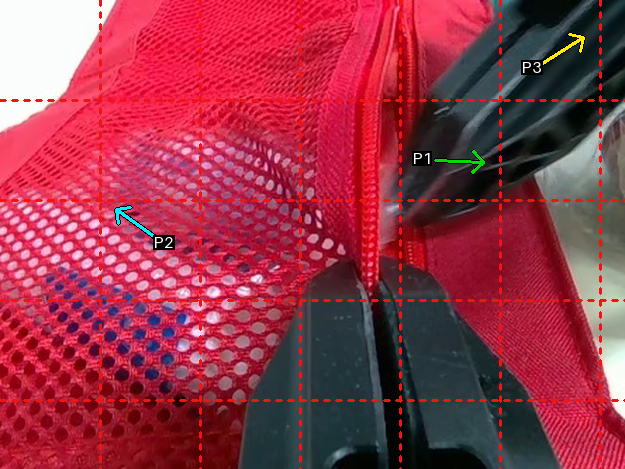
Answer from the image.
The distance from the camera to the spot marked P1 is 5 in.
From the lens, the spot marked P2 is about 5 in away.
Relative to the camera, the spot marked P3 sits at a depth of 4 in.
